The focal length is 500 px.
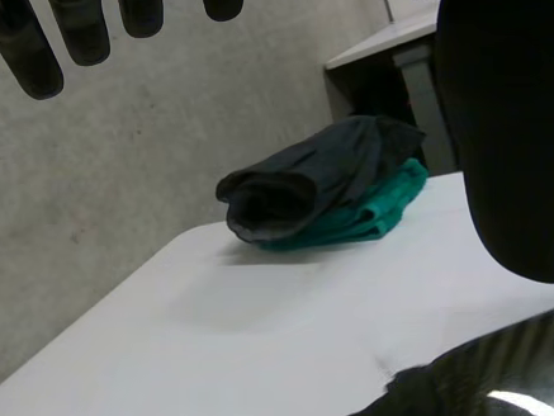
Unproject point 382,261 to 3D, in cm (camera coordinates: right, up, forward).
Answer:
(11.3, -5.9, 55.2)

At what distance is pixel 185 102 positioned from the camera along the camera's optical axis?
3.456ft

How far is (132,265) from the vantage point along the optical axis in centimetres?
85.0

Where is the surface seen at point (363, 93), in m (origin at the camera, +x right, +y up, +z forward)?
(0.342, 0.461, 2.031)

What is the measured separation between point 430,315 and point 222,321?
0.227m

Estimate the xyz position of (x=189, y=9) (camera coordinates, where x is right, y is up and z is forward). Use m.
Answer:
(-0.200, 0.453, 1.121)

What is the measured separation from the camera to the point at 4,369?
0.627 m

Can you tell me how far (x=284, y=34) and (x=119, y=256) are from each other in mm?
966

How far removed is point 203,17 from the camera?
1164 mm

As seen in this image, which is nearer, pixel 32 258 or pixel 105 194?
pixel 32 258

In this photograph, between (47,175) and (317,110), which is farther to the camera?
(317,110)

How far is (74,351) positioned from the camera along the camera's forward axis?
0.624 meters

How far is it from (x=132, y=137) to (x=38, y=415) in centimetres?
53.0

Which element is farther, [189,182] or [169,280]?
[189,182]

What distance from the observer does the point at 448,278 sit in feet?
1.565

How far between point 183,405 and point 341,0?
75.22 inches

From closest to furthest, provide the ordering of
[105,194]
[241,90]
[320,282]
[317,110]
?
1. [320,282]
2. [105,194]
3. [241,90]
4. [317,110]

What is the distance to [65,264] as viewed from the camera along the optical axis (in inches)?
28.88

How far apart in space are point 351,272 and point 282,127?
2.986 ft

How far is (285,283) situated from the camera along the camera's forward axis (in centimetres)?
58.4

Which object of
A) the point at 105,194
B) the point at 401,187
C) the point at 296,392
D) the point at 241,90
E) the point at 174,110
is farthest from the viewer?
the point at 241,90

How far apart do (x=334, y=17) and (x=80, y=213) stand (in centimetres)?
146.6

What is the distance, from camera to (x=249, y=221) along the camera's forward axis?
0.649 metres
